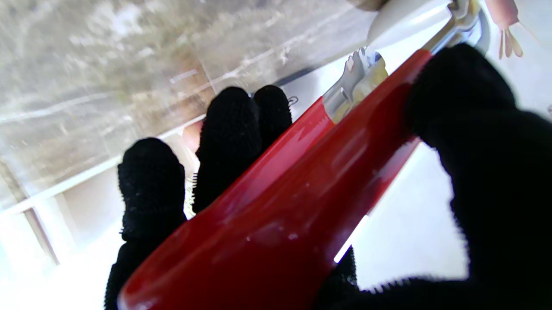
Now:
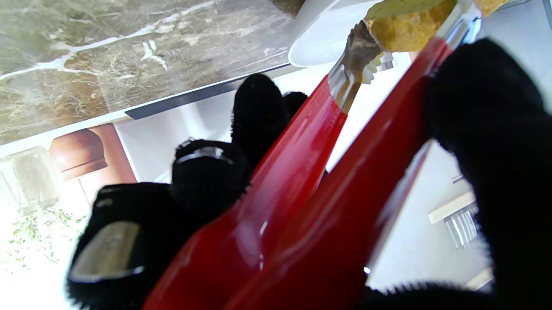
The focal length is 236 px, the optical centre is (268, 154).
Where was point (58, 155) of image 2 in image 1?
[187, 140]
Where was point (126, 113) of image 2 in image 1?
hidden
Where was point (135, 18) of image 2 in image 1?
[288, 36]
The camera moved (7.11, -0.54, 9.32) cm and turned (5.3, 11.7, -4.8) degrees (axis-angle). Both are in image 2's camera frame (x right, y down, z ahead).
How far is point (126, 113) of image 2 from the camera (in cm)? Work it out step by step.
Match in image 1: hidden, so can't triangulate
Depth by eye ≈ 41.4 cm
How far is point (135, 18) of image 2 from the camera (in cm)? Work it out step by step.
Match in image 1: (288, 36)
Lens distortion: small
Without the rotation = (288, 36) rotated by (-5.3, -11.7, 4.8) degrees = (248, 62)
Disparity in x = 248 − 135 = 113 px
Pixels from centre = 248 − 268 = -20 px
Depth = (focal length × move right − pixels from centre × move ahead) / disparity = (236 × 7.11 − (-20) × 9.32) / 113 = (1677.96 − (-186.4)) / 113 = 1864.36 / 113 = 16.5 cm
